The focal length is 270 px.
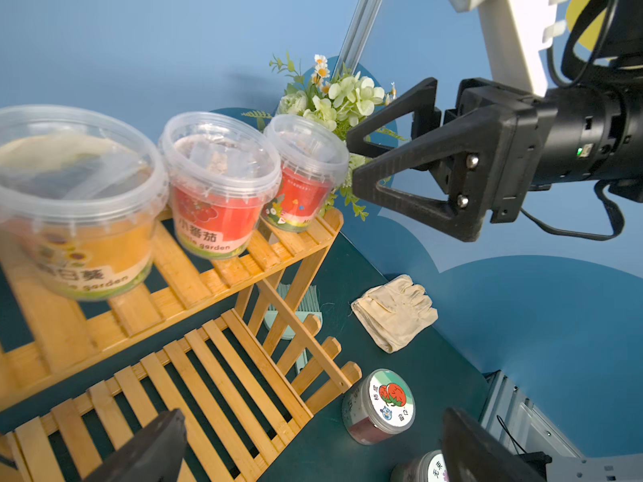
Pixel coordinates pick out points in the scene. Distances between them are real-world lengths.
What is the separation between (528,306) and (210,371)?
2.046 ft

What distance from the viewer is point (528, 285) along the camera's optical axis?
561 millimetres

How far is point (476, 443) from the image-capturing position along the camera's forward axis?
0.071 metres

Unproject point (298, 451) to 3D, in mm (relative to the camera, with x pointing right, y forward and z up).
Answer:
(-33, 363, -279)

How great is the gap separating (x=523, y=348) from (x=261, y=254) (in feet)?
2.178

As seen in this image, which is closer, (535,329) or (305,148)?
(305,148)

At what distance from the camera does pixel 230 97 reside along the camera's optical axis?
534 mm

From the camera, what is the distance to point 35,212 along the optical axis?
9.4 centimetres

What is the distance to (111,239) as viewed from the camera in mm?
116

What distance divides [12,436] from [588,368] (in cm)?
89.9

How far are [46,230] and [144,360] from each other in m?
0.319

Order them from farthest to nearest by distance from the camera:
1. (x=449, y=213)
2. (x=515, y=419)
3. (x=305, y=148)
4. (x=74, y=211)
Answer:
(x=515, y=419) > (x=305, y=148) > (x=449, y=213) > (x=74, y=211)

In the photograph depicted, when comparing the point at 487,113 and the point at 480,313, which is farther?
the point at 480,313

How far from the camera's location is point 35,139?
0.376ft

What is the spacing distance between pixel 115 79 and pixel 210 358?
1.301 ft

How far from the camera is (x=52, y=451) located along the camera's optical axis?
0.837 feet

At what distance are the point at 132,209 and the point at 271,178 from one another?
72mm

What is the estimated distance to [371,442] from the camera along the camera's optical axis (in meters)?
0.398

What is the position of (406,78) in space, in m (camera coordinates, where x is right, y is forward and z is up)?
(0.175, 0.587, 0.311)

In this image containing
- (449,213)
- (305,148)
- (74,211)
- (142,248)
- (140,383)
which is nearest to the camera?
(74,211)

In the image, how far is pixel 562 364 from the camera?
1.841ft

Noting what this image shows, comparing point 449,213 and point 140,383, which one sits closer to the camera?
point 449,213

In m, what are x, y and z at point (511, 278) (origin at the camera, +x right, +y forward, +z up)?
(0.397, 0.576, -0.075)
